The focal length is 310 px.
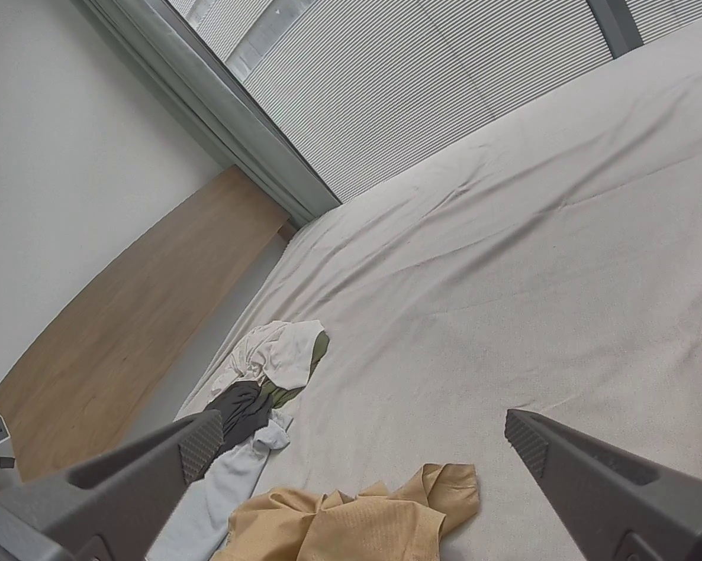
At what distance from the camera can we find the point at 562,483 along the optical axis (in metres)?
0.062

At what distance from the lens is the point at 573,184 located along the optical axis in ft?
1.383

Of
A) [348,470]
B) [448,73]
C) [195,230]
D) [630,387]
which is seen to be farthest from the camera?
[195,230]

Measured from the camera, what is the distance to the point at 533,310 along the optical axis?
337 mm

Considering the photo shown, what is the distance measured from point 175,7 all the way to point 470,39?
139.4 centimetres

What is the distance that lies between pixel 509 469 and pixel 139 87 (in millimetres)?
1914

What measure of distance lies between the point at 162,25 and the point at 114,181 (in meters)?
0.740

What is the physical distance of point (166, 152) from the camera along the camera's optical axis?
4.045 ft

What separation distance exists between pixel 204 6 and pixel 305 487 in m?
1.775

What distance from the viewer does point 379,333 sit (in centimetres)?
52.2

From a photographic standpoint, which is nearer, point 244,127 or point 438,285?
point 438,285

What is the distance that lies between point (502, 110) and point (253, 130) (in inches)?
40.87

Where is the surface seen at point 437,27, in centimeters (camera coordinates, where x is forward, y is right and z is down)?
(85.5, 30.3, -89.3)

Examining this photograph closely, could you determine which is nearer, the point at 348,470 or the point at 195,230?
the point at 348,470

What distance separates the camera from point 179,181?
1246mm

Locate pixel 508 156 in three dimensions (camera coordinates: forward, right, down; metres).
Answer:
(0.648, 0.377, -0.294)

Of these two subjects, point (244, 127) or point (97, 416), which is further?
point (244, 127)

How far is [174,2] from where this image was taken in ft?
3.353

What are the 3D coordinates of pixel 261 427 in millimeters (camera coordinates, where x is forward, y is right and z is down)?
(511, -160, 263)

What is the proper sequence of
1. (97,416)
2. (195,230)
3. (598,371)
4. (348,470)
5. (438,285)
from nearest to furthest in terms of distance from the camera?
(598,371) → (348,470) → (438,285) → (97,416) → (195,230)

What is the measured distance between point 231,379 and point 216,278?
597 millimetres

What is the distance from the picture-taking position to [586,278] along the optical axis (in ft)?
1.008

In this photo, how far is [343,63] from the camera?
1049mm
